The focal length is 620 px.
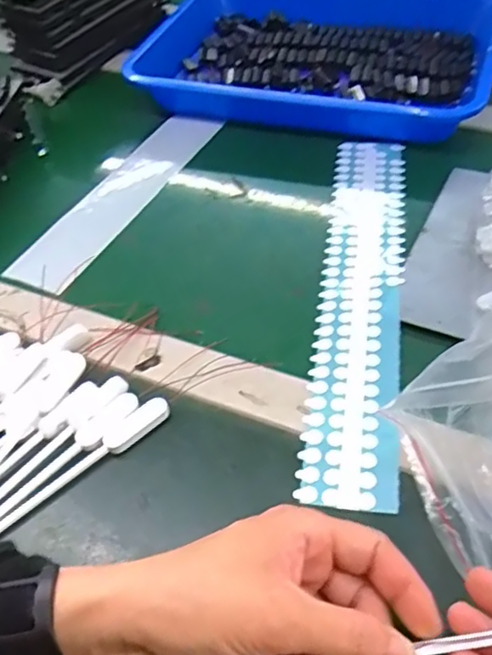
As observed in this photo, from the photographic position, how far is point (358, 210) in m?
0.531

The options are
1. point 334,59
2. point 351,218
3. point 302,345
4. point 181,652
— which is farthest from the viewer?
point 334,59

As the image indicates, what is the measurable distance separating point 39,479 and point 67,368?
0.252 ft

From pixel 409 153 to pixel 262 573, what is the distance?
0.450 metres

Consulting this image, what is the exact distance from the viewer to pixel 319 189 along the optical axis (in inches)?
21.75

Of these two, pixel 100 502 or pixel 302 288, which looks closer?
pixel 100 502

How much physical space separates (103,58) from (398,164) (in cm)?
39.1

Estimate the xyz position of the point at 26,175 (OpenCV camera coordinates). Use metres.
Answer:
(-0.216, -0.150, 0.618)

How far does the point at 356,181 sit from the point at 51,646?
44.7 cm

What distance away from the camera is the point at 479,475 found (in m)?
0.338

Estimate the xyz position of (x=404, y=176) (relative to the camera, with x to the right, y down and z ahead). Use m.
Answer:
(0.145, -0.137, 0.561)

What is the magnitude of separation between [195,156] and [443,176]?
0.775ft

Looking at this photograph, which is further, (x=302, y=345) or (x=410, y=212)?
(x=410, y=212)

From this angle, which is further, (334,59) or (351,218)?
(334,59)

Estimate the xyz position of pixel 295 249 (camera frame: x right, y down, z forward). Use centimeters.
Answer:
(4.0, -6.3, 50.3)

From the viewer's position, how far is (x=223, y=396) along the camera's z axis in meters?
0.404

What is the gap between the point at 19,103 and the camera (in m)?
0.644

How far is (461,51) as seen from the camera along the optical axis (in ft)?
2.208

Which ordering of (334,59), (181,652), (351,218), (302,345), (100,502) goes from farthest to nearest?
(334,59) → (351,218) → (302,345) → (100,502) → (181,652)

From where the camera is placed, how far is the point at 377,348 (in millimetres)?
421

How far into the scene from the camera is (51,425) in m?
0.388

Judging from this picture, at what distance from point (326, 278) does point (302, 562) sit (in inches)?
10.21

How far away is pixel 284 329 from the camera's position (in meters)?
0.444
